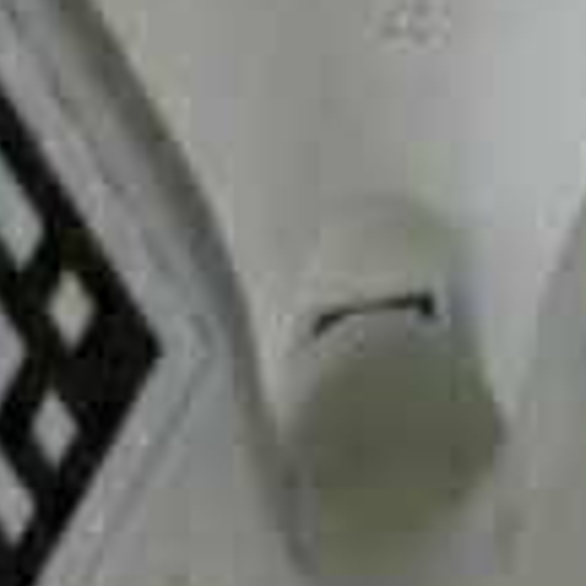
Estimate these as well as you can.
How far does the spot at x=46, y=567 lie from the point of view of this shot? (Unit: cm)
Approximately 6.6 cm.

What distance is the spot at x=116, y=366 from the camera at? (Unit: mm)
Around 64 mm.

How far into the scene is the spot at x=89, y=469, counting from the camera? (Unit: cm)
About 6.5 cm.

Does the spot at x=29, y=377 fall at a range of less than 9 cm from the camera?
Yes

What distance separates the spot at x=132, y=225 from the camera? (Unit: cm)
I'd say 6.2 cm.

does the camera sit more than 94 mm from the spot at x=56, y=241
No

